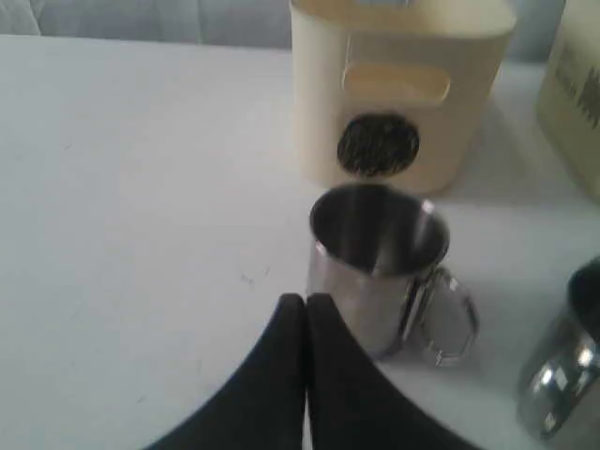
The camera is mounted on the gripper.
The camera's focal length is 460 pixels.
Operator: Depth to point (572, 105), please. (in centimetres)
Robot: 46.7 centimetres
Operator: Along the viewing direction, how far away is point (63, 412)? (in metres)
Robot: 0.243 metres
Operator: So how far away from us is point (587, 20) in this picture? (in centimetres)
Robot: 43.9 centimetres
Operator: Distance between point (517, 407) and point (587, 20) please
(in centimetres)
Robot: 36.8 centimetres
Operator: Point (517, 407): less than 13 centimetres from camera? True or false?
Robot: False
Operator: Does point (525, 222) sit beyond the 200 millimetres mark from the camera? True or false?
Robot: True
